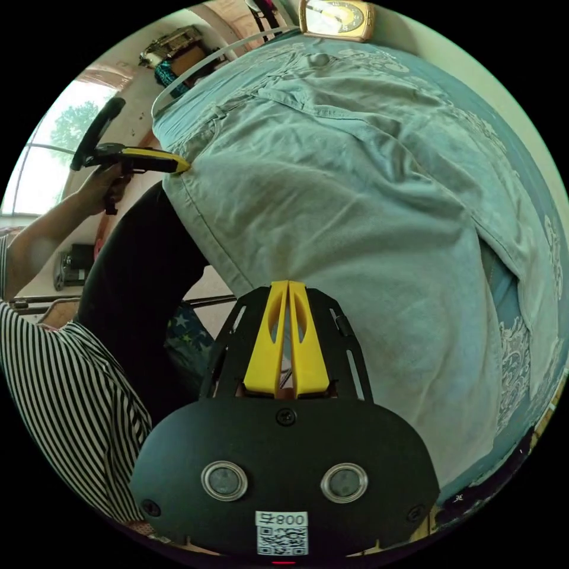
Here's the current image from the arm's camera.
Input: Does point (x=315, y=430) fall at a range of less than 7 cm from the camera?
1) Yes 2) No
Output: 1
